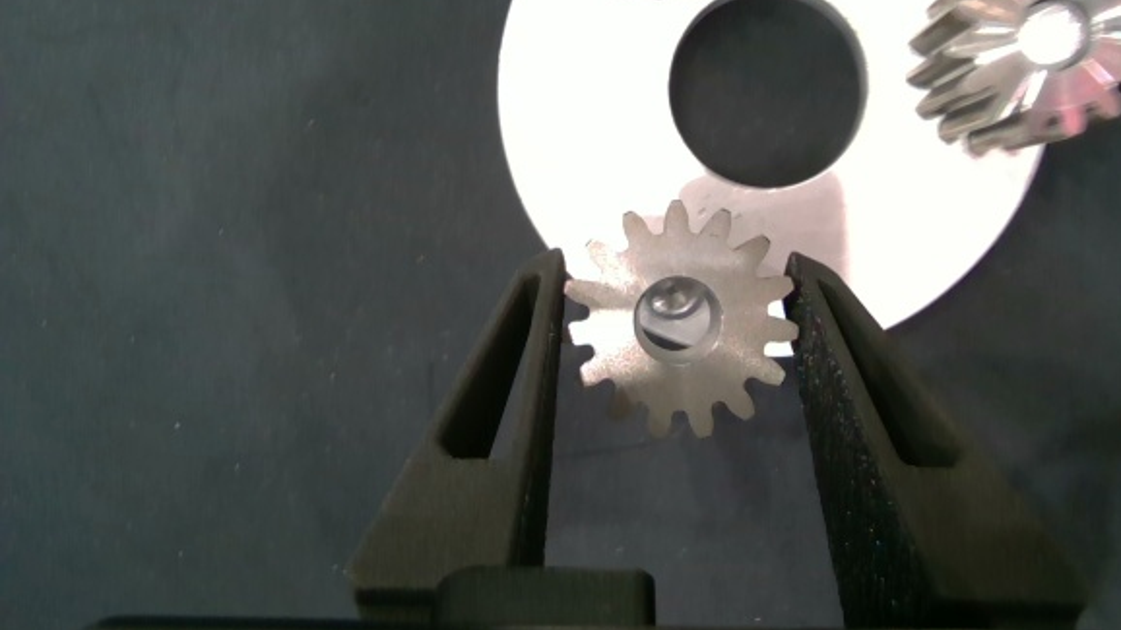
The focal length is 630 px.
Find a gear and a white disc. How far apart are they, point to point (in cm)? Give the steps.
Gear: at (679, 328), depth ≈ 11.3 cm
White disc: at (902, 214), depth ≈ 16.5 cm
Difference in the image plane ≈ 6.9 cm
Depth difference = 16.5 − 11.3 = 5.2 cm
Total distance = √(difference in the image plane² + depth difference²) = √(6.9² + 5.2²) = 8.6 cm
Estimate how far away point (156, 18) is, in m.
0.177
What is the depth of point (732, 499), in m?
0.181
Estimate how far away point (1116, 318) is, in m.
0.169
